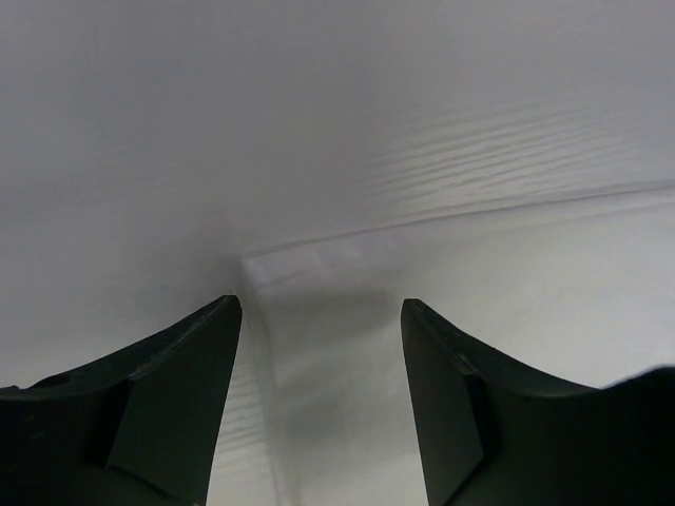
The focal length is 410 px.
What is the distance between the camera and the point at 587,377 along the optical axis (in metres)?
0.184

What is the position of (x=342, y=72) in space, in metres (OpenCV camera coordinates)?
(0.003, -0.062, 0.136)

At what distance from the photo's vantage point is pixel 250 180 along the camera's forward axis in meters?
0.138

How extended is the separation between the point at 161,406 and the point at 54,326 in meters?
0.077

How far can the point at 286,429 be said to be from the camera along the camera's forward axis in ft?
0.533

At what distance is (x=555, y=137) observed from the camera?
15.4 cm

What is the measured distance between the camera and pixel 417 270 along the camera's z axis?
0.155 metres

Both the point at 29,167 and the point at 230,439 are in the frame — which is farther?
the point at 230,439

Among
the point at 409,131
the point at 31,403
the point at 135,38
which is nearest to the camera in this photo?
the point at 31,403

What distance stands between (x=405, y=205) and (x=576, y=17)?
9.0cm

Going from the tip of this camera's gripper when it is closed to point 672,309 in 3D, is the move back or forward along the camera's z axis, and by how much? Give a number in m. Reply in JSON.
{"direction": "forward", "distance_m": 0.033}

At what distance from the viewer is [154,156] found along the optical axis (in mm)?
131

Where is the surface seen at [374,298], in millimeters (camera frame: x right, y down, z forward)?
(16, 15, 155)

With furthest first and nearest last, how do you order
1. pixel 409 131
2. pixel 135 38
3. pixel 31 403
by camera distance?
pixel 409 131
pixel 135 38
pixel 31 403

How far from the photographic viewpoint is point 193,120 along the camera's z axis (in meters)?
0.131

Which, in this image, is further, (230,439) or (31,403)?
(230,439)

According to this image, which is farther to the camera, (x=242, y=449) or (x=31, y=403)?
(x=242, y=449)

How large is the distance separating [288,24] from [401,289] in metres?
0.099

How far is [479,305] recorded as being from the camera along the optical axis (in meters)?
0.165

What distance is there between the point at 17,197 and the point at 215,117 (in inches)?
2.62

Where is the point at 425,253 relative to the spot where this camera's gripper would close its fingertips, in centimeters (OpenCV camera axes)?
(4.0, -1.9, 0.5)

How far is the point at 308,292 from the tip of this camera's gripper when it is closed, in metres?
0.006

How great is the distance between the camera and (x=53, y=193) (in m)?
0.128

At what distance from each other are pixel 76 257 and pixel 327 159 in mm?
89

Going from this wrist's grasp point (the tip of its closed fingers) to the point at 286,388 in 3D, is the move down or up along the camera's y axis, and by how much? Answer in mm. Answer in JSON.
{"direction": "down", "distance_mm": 33}

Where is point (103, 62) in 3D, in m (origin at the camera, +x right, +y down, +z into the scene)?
(-0.069, -0.059, 0.122)
